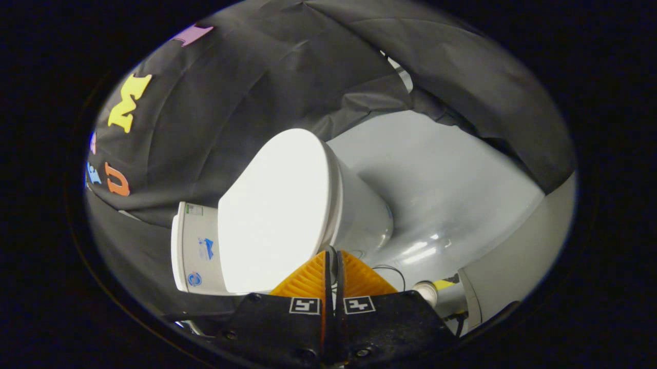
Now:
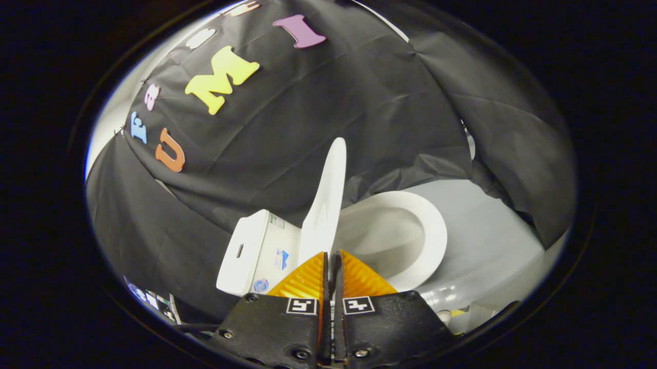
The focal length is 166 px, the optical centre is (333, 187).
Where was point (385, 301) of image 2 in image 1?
on the gripper
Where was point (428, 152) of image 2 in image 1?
[353, 90]
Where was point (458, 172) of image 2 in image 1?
[395, 104]
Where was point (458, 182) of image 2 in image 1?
[399, 115]
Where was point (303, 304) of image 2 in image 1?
on the gripper
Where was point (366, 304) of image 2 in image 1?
on the gripper
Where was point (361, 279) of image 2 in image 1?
on the gripper
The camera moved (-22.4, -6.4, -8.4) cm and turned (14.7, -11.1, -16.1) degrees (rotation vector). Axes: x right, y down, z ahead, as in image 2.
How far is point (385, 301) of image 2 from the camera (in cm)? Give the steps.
Match in image 1: it moves with the camera, so can't triangulate
Depth by eye ≈ 6.2 cm
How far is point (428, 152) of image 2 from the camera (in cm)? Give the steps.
Match in image 1: (353, 90)
Lens distortion: too large to triangulate
Depth by eye ≈ 88.8 cm
